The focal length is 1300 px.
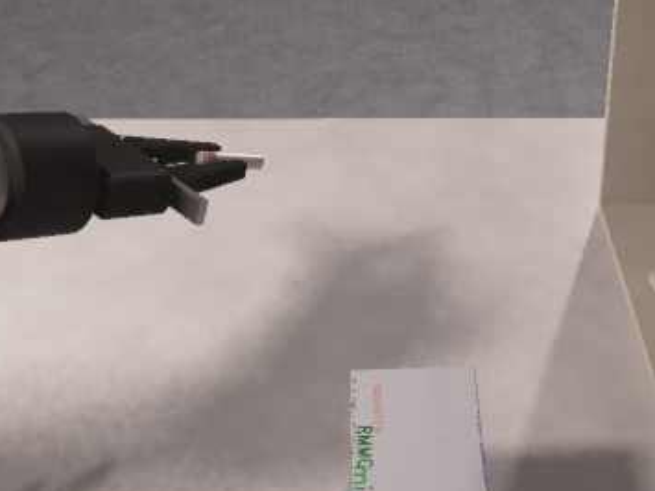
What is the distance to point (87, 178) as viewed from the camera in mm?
707

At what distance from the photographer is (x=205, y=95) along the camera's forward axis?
9.482 feet

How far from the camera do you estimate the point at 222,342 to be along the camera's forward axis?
33.61 inches

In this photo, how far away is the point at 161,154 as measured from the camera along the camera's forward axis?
0.797 m

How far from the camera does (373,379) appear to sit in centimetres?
70.7

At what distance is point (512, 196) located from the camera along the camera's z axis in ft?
3.151

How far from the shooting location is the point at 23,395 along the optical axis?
0.826 metres

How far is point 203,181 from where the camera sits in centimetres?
77.3

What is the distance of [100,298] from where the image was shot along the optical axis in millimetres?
896
